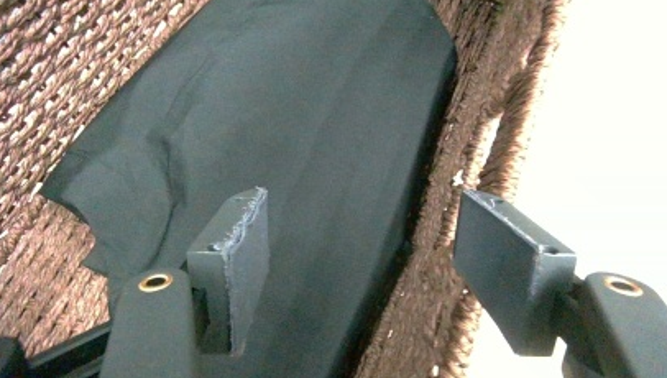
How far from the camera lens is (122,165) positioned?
225 millimetres

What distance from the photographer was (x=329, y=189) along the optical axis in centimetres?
21.3

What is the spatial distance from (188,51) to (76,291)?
0.568 ft

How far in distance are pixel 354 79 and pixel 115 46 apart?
0.580 feet

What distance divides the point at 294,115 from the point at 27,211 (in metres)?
0.19

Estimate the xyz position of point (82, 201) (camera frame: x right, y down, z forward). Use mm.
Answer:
(-151, 7, 212)

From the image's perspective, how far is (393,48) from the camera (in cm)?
24.4

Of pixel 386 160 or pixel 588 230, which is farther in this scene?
pixel 588 230

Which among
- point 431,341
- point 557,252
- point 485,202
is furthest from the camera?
point 431,341

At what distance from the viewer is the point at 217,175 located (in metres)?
0.21

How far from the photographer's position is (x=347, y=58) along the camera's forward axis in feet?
0.77

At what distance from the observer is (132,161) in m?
0.23

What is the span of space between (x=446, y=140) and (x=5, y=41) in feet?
0.87

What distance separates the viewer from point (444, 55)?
0.26m

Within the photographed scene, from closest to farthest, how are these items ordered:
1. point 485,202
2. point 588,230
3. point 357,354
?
point 485,202 < point 357,354 < point 588,230

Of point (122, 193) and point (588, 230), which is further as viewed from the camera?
point (588, 230)

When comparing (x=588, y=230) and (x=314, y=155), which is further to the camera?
(x=588, y=230)

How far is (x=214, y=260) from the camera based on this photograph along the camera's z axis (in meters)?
0.07

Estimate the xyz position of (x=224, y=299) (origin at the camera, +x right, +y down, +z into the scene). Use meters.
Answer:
(-0.022, 0.022, 0.070)

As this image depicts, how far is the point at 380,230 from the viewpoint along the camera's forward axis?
21.0 cm

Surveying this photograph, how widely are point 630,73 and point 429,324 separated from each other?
0.29 m

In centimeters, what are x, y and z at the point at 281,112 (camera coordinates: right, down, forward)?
(-3.2, -4.7, 22.0)

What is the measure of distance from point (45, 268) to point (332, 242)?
0.19 meters
